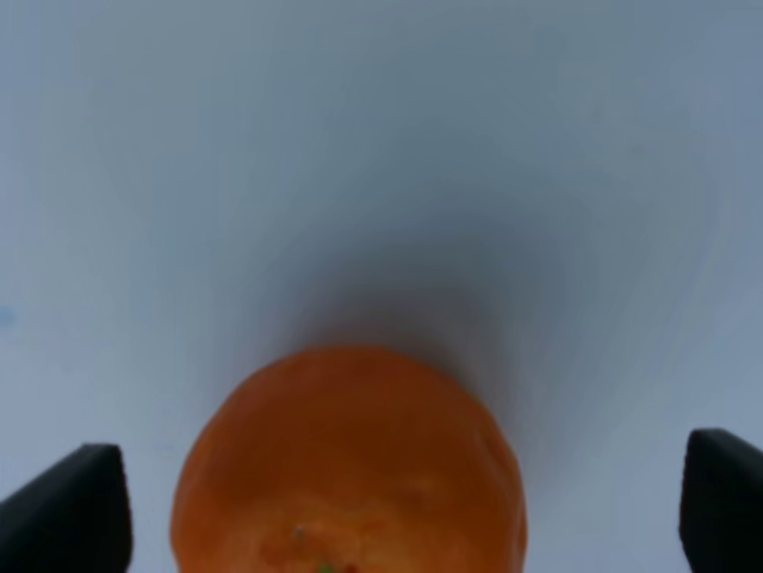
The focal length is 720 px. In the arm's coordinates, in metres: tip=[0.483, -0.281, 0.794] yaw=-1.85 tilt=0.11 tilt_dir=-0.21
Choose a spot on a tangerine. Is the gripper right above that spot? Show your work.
Tangerine: at (348, 466)
Spot straight below the gripper: (405, 437)
Gap right in the picture ≈ -0.010 m
Gap up in the picture ≈ -0.004 m
Picture right, in the arm's axes = (cos(yaw), sin(yaw)) = (cos(-1.85), sin(-1.85)) = (-0.276, -0.961)
Picture up, in the arm's axes = (-sin(yaw), cos(yaw)) = (0.961, -0.276)
Move = gap right * picture right + gap up * picture up = -0.010 * (-0.276, -0.961) + (-0.004) * (0.961, -0.276) = (-0.001, 0.011) m
Target = tip + move = (0.483, -0.281) + (-0.001, 0.011) = (0.482, -0.270) m
Length of the move = sqrt((-0.001)^2 + 0.011^2) = 0.011 m
Lined up (within 0.02 m)? 0.011 < 0.02, so yes
